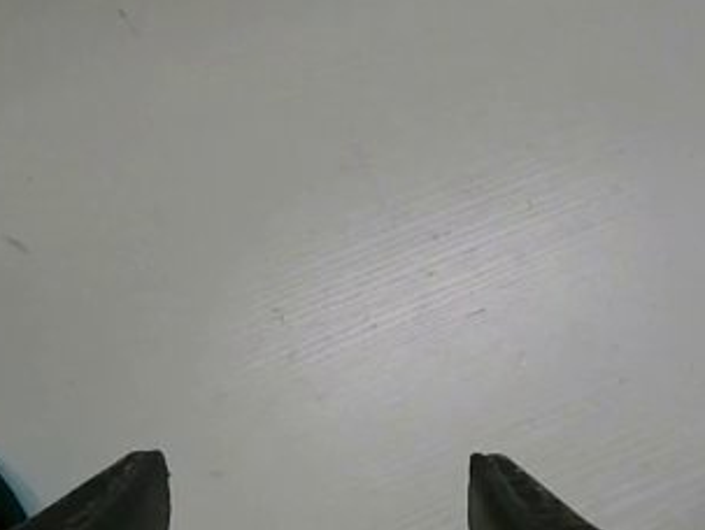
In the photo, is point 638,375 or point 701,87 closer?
point 638,375

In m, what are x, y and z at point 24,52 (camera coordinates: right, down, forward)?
(-0.161, -0.104, 0.460)

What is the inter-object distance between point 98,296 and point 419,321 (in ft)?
0.503

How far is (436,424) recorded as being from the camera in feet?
1.414

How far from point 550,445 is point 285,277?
0.152m

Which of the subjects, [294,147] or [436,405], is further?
[294,147]

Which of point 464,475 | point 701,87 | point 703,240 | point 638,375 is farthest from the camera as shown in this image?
point 701,87

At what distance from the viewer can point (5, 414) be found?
1.308 feet

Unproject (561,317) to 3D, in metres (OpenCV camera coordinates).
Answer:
(0.106, 0.027, 0.461)

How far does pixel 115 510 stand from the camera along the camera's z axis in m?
0.116

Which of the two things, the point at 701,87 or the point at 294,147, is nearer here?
the point at 294,147

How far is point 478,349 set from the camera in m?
0.447

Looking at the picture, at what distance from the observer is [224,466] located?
407mm

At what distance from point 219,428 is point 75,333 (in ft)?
0.261

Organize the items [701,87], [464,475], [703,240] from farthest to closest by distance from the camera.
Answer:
[701,87]
[703,240]
[464,475]

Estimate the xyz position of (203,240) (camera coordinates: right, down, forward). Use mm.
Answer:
(-72, -11, 442)

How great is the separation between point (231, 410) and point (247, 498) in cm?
4.1

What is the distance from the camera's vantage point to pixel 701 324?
1.553 feet

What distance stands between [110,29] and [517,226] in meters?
0.229

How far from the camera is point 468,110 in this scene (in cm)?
49.2

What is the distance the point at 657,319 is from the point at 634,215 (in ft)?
0.190

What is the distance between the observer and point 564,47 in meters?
0.515

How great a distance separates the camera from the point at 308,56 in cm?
48.6
